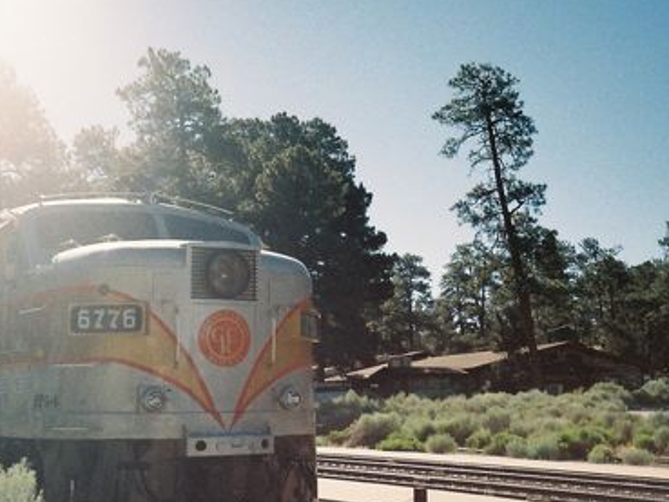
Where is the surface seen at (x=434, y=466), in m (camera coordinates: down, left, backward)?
(5.27, -2.44, -19.91)

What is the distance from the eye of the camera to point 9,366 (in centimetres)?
872

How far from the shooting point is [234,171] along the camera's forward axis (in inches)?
2070

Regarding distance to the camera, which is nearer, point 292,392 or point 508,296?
point 292,392

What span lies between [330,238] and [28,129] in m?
18.4

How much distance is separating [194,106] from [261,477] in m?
42.3

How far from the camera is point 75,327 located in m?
7.71

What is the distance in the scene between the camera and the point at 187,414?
762 cm

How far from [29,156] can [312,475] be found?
142 ft

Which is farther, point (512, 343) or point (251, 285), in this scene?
point (512, 343)

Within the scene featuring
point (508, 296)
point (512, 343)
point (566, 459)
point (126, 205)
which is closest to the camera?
point (126, 205)

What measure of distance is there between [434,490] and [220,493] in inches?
341

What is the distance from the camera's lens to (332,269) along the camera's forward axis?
50.8m

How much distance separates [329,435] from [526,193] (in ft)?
59.0

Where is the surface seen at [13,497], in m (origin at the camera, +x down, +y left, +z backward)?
(1.98, 2.57, -6.57)

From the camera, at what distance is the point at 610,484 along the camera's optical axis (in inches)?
602

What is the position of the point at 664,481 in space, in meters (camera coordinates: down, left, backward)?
(4.20, -6.03, -14.82)

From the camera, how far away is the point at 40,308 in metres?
8.23

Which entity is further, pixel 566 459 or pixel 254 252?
pixel 566 459

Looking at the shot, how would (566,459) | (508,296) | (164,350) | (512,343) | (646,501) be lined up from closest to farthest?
1. (164,350)
2. (646,501)
3. (566,459)
4. (508,296)
5. (512,343)

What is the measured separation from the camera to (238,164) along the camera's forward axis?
53060 mm

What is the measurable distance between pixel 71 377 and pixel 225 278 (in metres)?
1.72

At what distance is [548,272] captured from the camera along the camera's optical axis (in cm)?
4393
